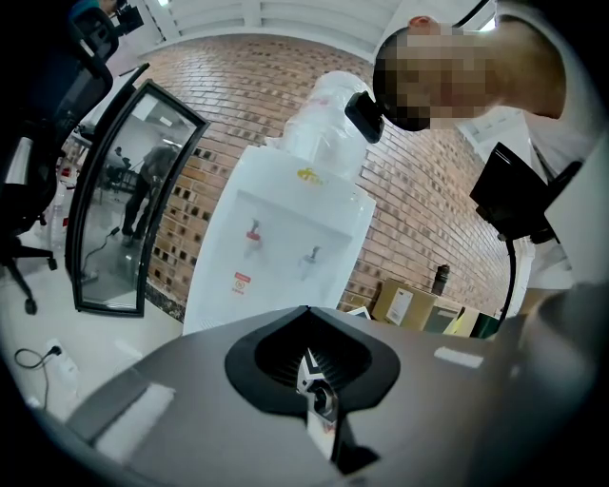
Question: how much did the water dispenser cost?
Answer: can't tell from the photo

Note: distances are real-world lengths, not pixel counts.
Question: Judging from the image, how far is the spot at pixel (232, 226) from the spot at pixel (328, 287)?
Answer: About 21.4 centimetres apart.

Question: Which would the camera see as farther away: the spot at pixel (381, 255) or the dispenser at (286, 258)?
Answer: Looks like the spot at pixel (381, 255).

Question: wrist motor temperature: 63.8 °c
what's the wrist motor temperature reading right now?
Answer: 63.8 °c

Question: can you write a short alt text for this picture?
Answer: a fisheye view of a room with a brick wall, office furniture and a person leaning in from the side.

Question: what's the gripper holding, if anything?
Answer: there's a shiny metal piece at the black gripper, but i can't tell if it's a held object or part of the gripper.

